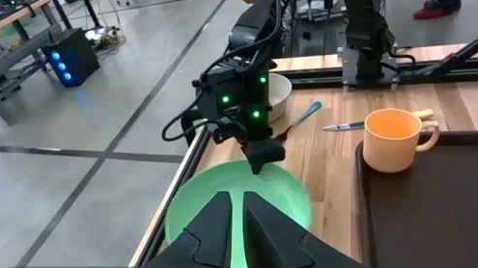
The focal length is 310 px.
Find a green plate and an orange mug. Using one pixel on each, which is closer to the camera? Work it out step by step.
Green plate: pixel (230, 176), depth ≈ 64.1 cm
Orange mug: pixel (393, 125), depth ≈ 56.9 cm
Comparison: 56.9 < 64.1
Closer: orange mug
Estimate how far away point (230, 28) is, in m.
3.620
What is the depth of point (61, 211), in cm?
202.5
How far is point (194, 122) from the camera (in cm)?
83.0
